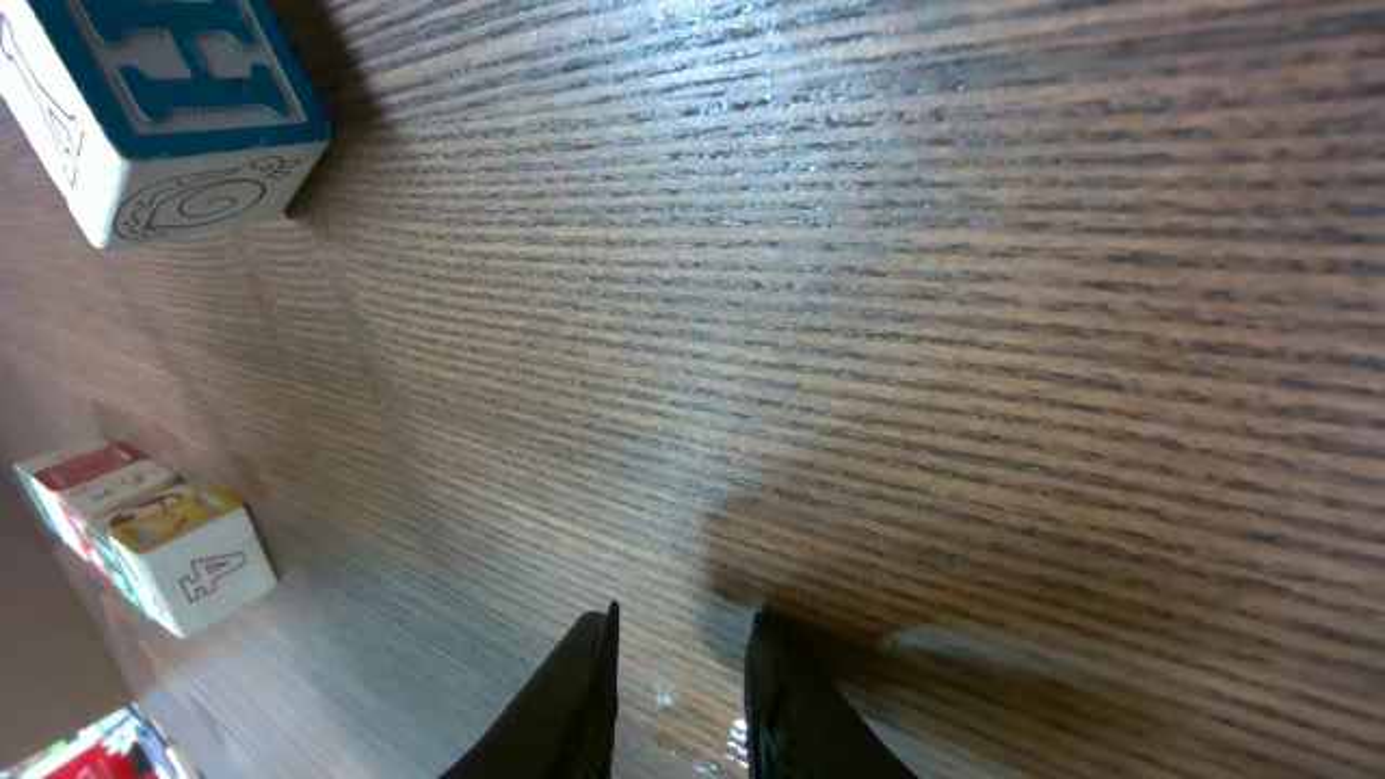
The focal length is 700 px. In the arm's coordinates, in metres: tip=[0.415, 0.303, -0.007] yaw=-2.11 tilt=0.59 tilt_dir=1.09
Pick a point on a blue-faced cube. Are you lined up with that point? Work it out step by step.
Blue-faced cube: at (165, 109)
Going straight down, the gripper lands at: (714, 611)
Error right in the image ~ -0.075 m
Error up in the image ~ 0.066 m
Image right, in the arm's axes = (cos(yaw), sin(yaw)) = (cos(-2.11), sin(-2.11)) = (-0.513, -0.858)
Image up, in the arm's axes = (-sin(yaw), cos(yaw)) = (0.858, -0.513)
Move = error right * image right + error up * image up = -0.075 * (-0.513, -0.858) + 0.066 * (0.858, -0.513) = (0.095, 0.030) m
Target = tip + move = (0.415, 0.303) + (0.095, 0.030) = (0.510, 0.333) m
Distance to move = sqrt(0.095**2 + 0.030**2) = 0.100 m
Lined up (within 0.02 m)? 0.100 >= 0.02, so no
